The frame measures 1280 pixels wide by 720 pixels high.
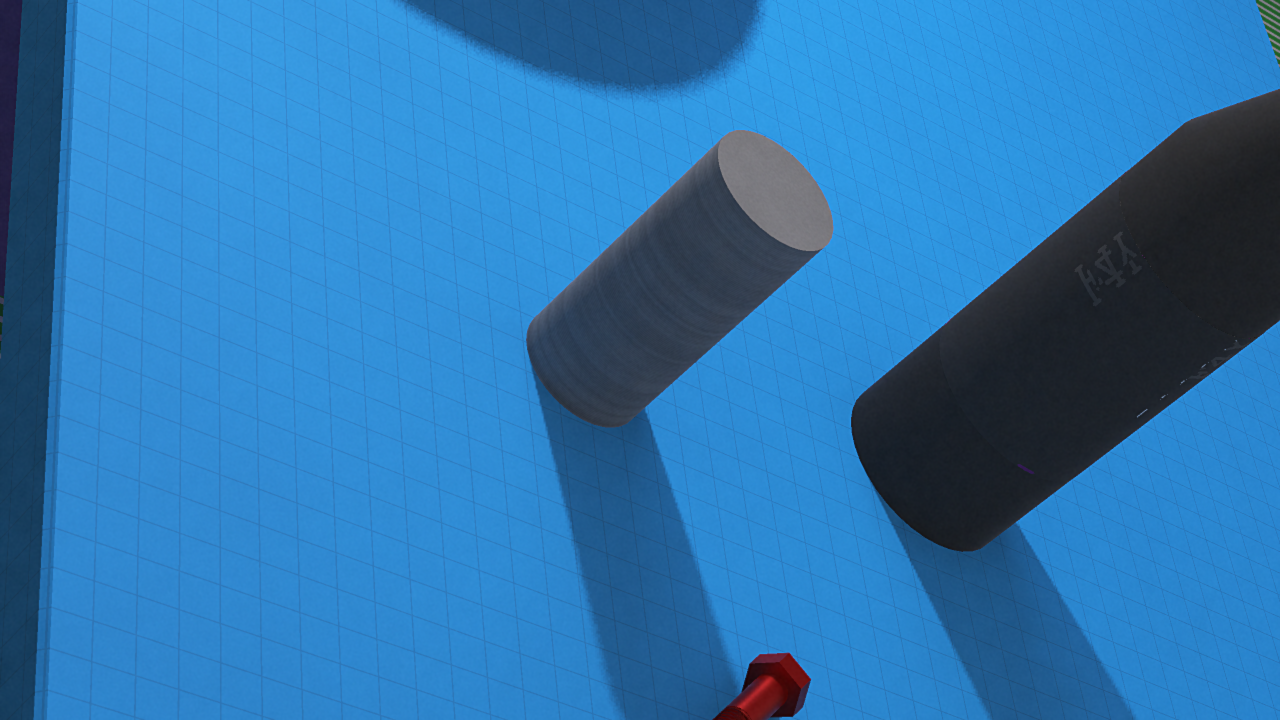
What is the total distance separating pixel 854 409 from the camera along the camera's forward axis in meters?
0.853

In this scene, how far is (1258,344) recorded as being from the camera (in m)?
1.061

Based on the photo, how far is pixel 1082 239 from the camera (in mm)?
792

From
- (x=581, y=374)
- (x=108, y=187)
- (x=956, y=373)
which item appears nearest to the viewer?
(x=108, y=187)

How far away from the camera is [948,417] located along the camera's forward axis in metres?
0.819

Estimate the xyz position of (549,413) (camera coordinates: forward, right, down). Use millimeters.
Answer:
(758, -24, 14)

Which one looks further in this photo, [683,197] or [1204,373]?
[1204,373]

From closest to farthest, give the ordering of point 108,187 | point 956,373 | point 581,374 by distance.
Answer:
point 108,187 < point 581,374 < point 956,373

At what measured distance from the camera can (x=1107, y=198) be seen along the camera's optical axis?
792 millimetres

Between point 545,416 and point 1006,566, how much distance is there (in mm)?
179

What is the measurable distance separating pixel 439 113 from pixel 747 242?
12.8cm

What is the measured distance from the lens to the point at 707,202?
723mm

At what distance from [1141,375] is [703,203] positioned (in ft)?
0.487

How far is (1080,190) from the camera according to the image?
104.1cm

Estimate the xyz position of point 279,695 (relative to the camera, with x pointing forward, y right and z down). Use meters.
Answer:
(0.634, -0.082, 0.076)

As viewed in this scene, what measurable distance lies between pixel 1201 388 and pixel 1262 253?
0.839 feet

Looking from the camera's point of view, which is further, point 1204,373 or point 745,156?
point 1204,373

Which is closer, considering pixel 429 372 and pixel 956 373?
pixel 429 372

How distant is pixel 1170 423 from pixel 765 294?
0.289 m

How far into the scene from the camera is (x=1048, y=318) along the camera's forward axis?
2.609ft

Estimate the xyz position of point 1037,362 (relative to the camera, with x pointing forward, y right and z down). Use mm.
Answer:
(799, 113, 1)

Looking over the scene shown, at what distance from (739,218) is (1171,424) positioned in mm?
313

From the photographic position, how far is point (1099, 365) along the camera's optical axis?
31.12 inches
